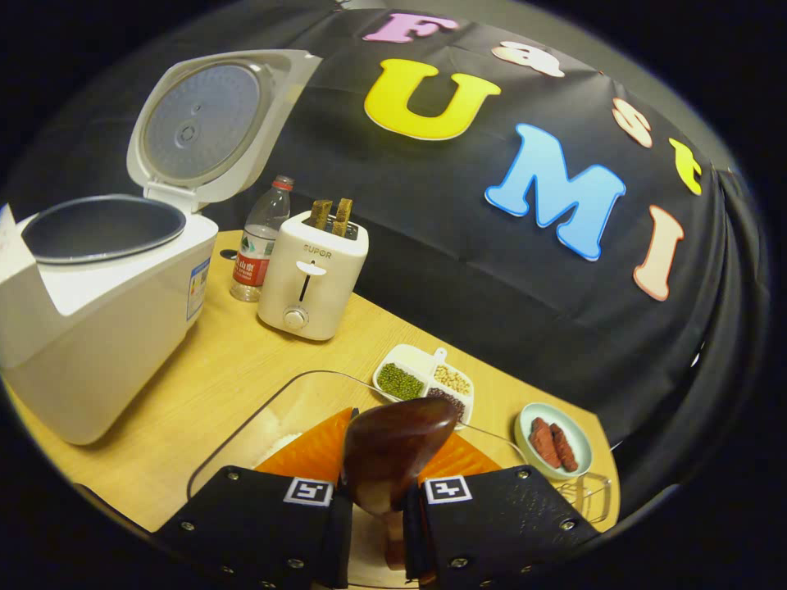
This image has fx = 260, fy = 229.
Would the white toaster go between two walls 50 mm apart? (Y/N) -> N.
If I'm looking through this camera, how far away is the small plastic bottle, in millimetres? -> The small plastic bottle sits about 320 mm away.
